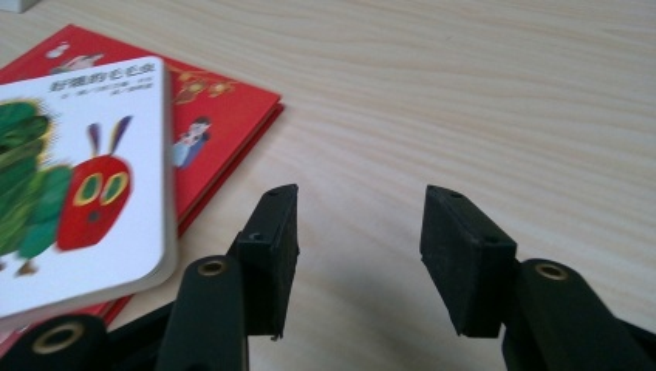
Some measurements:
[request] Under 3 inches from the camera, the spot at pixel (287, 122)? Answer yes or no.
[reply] No
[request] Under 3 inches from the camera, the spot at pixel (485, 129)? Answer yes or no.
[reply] No
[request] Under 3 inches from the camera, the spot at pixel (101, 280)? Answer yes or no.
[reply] No
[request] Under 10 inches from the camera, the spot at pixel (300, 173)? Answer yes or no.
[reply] Yes
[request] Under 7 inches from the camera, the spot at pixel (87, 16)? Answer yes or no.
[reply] No
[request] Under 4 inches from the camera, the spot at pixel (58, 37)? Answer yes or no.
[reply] No
